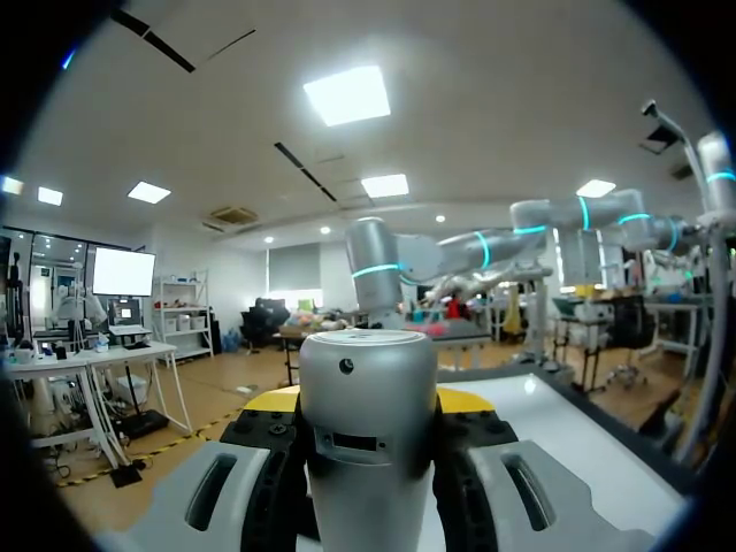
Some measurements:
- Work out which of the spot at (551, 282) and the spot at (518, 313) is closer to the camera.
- the spot at (518, 313)
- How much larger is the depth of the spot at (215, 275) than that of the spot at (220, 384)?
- 2.01 metres
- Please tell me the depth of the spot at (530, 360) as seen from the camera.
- 2.00 metres
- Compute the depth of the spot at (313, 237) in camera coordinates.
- 5.14 metres
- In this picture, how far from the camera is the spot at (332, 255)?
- 5.27 metres
